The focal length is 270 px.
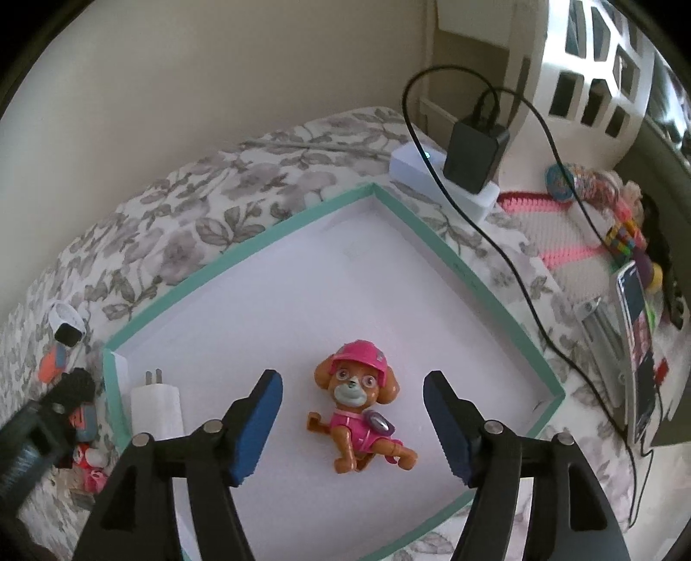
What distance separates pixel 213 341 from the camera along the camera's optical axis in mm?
184

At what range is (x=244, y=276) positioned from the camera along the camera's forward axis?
0.678 ft

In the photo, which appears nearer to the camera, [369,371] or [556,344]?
[369,371]

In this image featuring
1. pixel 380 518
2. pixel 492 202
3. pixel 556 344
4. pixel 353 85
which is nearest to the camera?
pixel 380 518

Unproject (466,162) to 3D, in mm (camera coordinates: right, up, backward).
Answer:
(100, 122, -189)

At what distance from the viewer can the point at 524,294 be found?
180 mm

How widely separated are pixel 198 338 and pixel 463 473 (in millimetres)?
199

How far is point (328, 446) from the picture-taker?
5.90 inches

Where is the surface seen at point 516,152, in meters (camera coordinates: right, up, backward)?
(0.188, 0.172, -0.221)

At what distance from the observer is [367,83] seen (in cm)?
34.2

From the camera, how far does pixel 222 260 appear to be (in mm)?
187

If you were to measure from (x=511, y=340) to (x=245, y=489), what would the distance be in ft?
0.69

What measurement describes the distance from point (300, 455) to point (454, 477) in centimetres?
10.1

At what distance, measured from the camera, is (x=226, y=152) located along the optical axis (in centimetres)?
31.6

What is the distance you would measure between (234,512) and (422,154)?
0.24 metres

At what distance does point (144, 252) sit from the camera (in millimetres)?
236

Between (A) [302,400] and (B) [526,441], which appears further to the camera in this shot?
(A) [302,400]
